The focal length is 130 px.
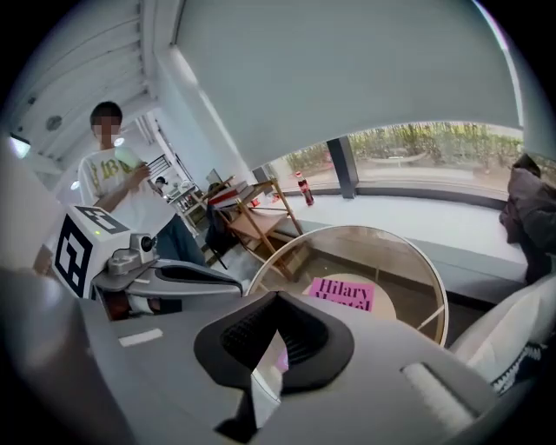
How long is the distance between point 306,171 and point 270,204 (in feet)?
1.434

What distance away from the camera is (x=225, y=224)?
1300mm

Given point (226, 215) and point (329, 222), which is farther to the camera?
point (226, 215)

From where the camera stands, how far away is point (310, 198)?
0.871m

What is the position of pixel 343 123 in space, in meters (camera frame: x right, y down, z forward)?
(0.296, -0.451, 0.452)

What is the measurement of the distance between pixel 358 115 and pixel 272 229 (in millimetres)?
703

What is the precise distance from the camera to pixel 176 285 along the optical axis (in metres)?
0.085

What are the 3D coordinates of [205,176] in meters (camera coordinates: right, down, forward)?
(-1.034, -0.737, 1.715)

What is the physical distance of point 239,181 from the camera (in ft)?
4.098

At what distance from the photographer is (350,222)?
0.596 meters

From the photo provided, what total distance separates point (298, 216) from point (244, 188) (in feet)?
1.311

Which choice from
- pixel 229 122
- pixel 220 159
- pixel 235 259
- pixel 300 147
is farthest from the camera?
pixel 235 259

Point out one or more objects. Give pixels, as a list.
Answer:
- cover [340, 294]

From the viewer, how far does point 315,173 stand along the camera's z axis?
0.997 meters

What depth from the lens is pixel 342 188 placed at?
2.376ft

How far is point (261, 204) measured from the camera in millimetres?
1300

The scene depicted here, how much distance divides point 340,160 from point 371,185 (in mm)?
238

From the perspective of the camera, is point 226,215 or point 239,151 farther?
point 226,215
